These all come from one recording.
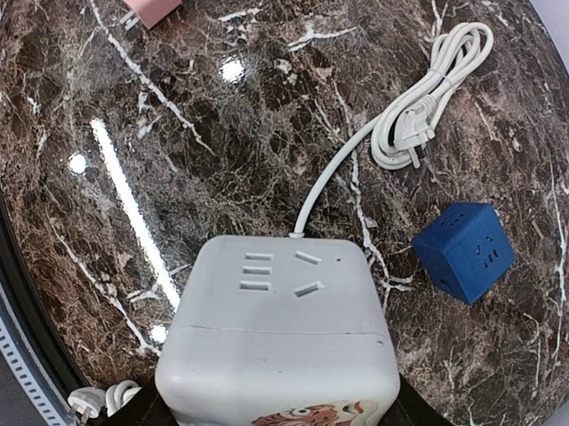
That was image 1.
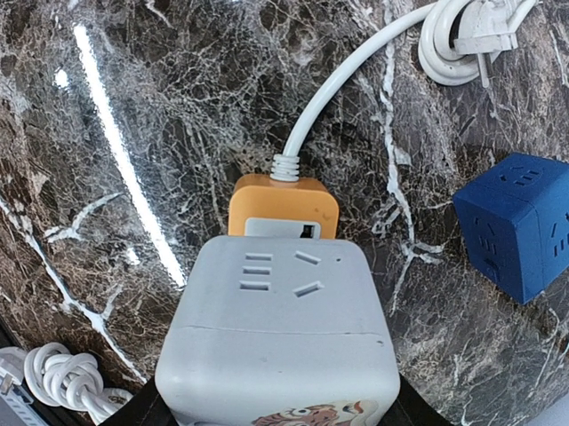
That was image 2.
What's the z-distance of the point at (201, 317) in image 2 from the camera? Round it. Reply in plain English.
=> Its depth is about 7 centimeters.
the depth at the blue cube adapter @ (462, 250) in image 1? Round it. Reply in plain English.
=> About 20 centimeters from the camera.
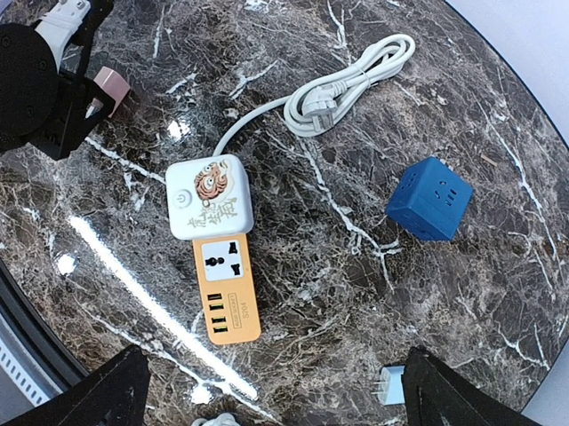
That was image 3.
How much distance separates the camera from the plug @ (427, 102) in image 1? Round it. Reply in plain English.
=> The camera is 22 centimeters from the plug @ (427, 102) in image 1.
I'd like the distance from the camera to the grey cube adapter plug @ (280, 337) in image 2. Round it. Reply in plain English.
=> Depth: 6 centimeters.
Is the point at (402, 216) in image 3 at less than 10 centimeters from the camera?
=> No
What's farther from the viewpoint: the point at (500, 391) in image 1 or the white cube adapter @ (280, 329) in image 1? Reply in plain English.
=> It would be the point at (500, 391) in image 1.
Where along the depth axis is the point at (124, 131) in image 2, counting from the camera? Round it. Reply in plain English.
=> Depth: 15 centimeters.
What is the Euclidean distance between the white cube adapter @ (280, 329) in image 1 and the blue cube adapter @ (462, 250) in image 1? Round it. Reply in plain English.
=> 19 centimeters
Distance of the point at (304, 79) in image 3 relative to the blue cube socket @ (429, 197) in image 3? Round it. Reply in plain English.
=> They're about 18 centimeters apart.
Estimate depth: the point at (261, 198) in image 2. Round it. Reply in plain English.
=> 13 centimeters from the camera.
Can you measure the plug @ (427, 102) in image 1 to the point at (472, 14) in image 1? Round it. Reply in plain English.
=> Around 17 centimeters, point to point.
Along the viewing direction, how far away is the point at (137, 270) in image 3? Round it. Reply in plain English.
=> 29 centimeters from the camera.
